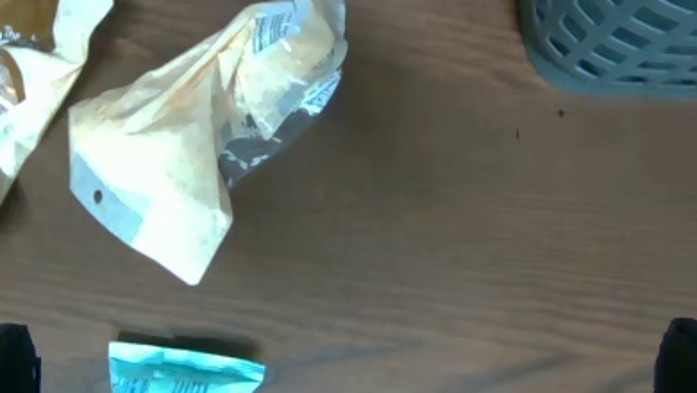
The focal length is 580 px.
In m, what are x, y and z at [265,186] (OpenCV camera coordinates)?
(-0.054, -0.007, 0.371)

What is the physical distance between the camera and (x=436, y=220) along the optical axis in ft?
1.255

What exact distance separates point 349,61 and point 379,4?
2.10 inches

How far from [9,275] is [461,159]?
0.958 feet

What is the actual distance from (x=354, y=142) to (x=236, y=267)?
0.112 meters

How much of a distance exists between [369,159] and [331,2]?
0.109 meters

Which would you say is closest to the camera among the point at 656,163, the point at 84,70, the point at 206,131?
the point at 206,131

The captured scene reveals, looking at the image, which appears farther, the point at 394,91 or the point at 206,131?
the point at 394,91

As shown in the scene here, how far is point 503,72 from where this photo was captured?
16.44 inches

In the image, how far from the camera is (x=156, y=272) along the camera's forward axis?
34.7 centimetres

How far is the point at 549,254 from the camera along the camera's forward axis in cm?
38.8

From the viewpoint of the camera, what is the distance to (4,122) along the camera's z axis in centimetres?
32.7

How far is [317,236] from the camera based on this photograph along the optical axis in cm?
36.8

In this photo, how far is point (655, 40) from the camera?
0.318m

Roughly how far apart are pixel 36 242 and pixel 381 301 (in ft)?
0.696

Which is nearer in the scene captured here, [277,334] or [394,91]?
[277,334]

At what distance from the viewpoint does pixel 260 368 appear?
12.61 inches

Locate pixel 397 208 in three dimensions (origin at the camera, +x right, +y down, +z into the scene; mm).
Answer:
(31, 7, 381)

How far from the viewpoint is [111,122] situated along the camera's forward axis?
321 millimetres

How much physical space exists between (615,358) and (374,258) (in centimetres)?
16.2

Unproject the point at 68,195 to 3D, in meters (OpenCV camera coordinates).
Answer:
(-0.174, 0.000, 0.350)

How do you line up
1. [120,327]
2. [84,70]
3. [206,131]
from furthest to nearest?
[84,70] → [120,327] → [206,131]

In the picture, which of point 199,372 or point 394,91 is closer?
point 199,372
